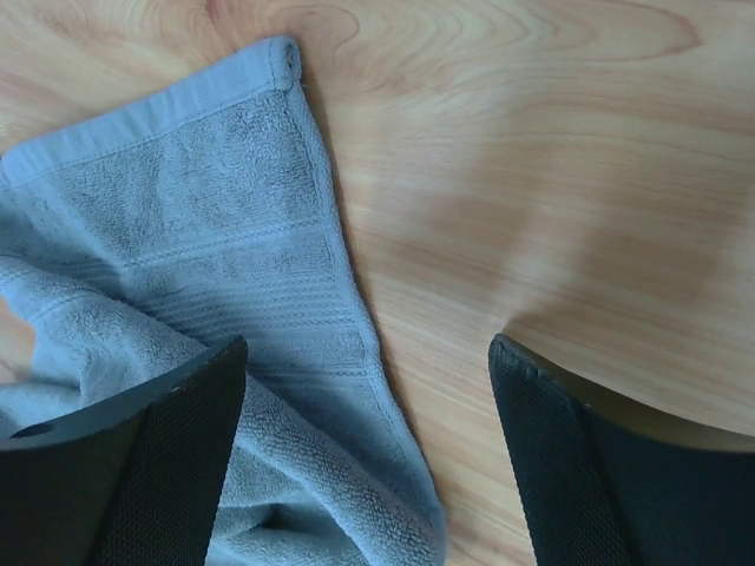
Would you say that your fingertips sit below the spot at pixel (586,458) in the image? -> no
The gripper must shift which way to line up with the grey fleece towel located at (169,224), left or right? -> left
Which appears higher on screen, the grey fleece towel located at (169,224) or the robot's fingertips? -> the grey fleece towel located at (169,224)
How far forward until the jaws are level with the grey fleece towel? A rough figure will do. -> 7 cm
